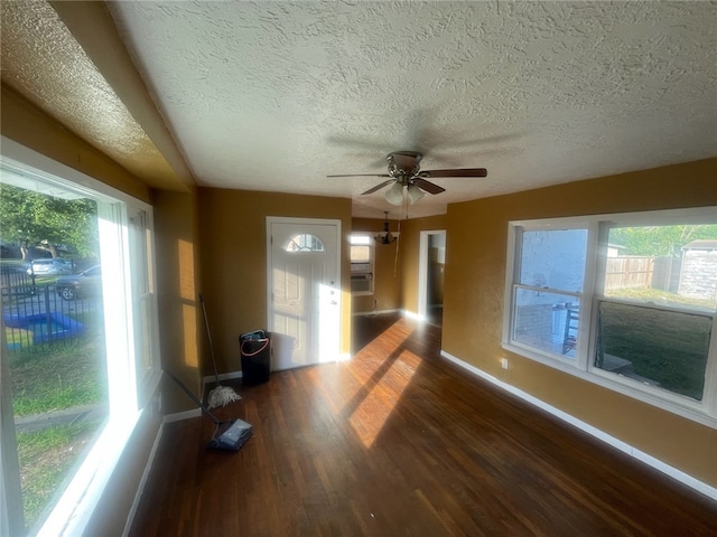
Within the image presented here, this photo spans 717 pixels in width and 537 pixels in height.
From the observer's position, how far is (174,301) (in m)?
2.69

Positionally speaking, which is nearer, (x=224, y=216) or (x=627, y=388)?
(x=627, y=388)

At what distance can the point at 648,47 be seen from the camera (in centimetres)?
94

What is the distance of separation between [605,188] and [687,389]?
63.7 inches

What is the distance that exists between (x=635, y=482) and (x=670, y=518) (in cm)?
27

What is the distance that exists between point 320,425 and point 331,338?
4.70 feet

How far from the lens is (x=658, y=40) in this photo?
911 mm

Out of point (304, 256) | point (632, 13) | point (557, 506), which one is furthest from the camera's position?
point (304, 256)

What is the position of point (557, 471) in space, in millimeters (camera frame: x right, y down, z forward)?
(1463, 1496, 2213)

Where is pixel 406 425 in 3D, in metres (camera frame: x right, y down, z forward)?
(0.43, 1.43, 2.73)

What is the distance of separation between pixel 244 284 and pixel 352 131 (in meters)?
2.50

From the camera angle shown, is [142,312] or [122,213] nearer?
[122,213]

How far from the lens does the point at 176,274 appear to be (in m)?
2.69

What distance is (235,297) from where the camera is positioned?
3549 mm

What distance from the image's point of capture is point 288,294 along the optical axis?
379cm

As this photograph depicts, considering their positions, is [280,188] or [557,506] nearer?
[557,506]

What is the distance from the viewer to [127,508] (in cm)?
171

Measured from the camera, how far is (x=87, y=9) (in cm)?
73

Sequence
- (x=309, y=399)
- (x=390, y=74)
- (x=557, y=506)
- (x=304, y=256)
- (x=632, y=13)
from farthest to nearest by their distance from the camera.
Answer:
(x=304, y=256) → (x=309, y=399) → (x=557, y=506) → (x=390, y=74) → (x=632, y=13)

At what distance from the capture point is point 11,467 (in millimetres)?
935

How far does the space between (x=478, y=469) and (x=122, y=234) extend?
2.99 m

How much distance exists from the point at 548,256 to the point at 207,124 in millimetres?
3219

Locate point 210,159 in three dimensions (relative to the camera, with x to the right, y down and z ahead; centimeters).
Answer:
(-110, -81, 223)
